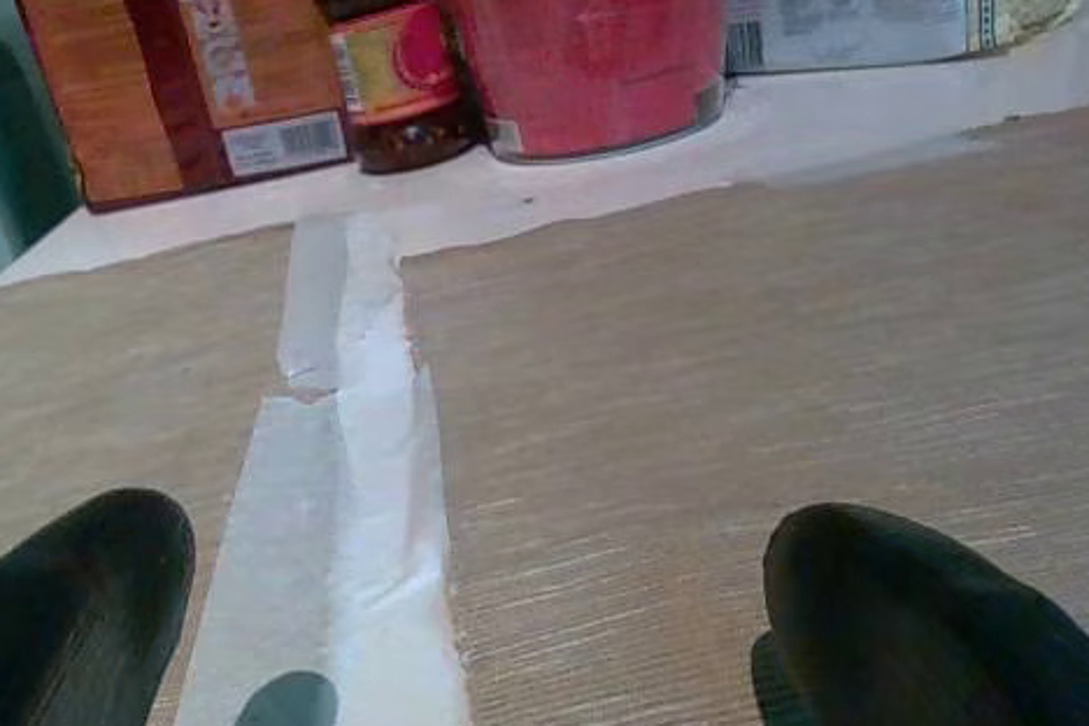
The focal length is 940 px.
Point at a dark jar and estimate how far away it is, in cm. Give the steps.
Location: (410, 112)
Edges: (335, 57), (444, 31)
Size in pixels = √((444 - 335)² + (57 - 31)²) = 112 px
Physical size ≈ 5.2 cm
Distance from the camera = focal length · physical size / size in pixels = 940 · 5.2 / 112 = 43.6 cm
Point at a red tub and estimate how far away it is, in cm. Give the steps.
Location: (592, 29)
Edges: (475, 75), (721, 3)
Size in pixels = √((721 - 475)² + (75 - 3)²) = 256 px
Physical size ≈ 10.2 cm
Distance from the camera = focal length · physical size / size in pixels = 940 · 10.2 / 256 = 37.5 cm
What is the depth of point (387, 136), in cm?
45.0
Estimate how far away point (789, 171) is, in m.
0.32
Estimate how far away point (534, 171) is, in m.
0.40
